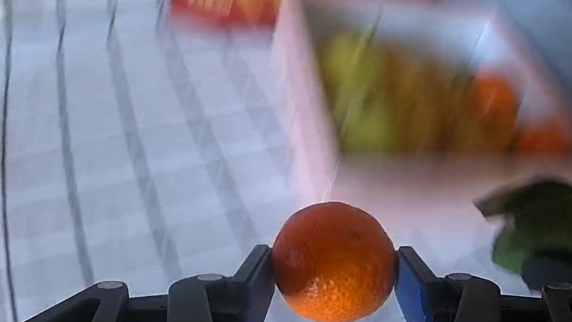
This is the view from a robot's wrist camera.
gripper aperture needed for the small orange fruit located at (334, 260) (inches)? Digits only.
1.5
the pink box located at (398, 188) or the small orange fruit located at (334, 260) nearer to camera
small orange fruit
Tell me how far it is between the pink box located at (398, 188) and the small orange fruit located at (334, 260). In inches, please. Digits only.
4.4
